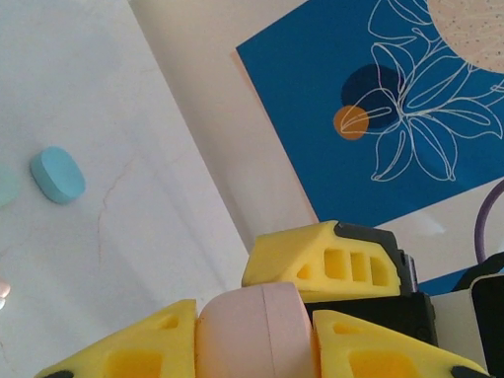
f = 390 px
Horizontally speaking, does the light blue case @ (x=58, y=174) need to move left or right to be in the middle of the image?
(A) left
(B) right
(B) right
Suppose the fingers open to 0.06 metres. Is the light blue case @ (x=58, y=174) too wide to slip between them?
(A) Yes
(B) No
(B) No
